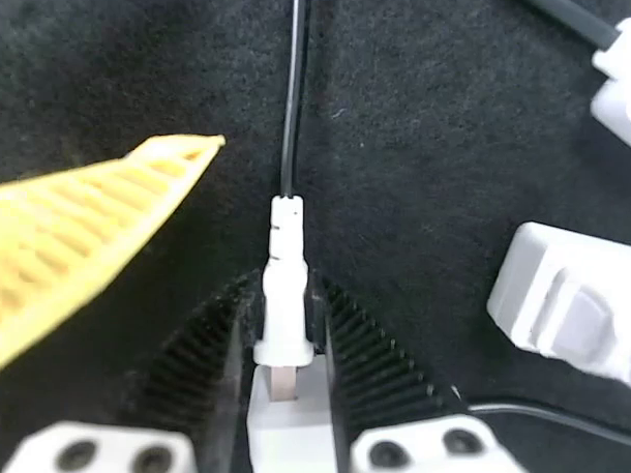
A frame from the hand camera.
Tell me the distance from the viewpoint to the white socket block at [288, 436]. (in meters)
=> 0.120m
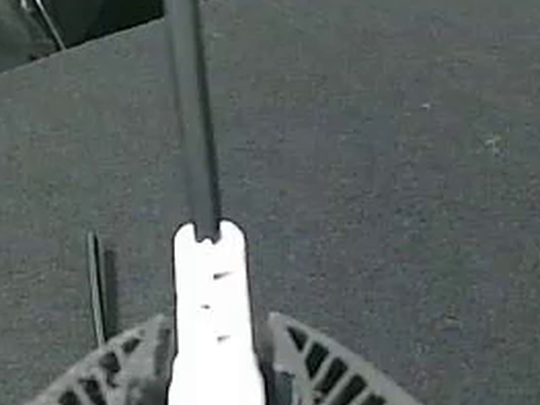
Tell me the distance from the viewpoint to the spot at pixel [456, 101]. (in meters)
=> 0.344m
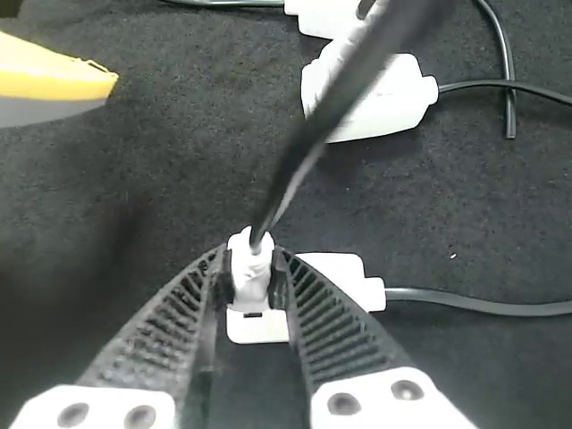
Tell me the distance from the viewpoint to the small white two-prong plug at [248, 275]. (in meters)
=> 0.121m
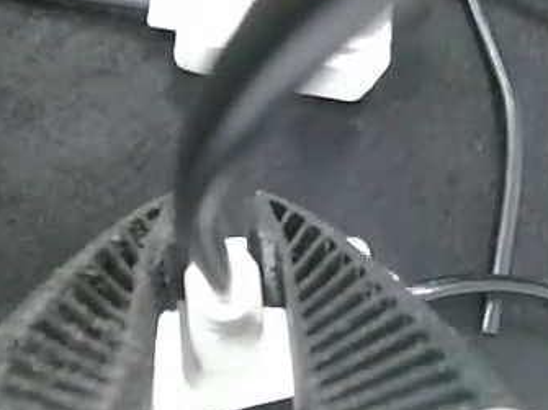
Tell me the distance from the viewpoint to the white plug at [220, 352]. (in meters)
=> 0.121m
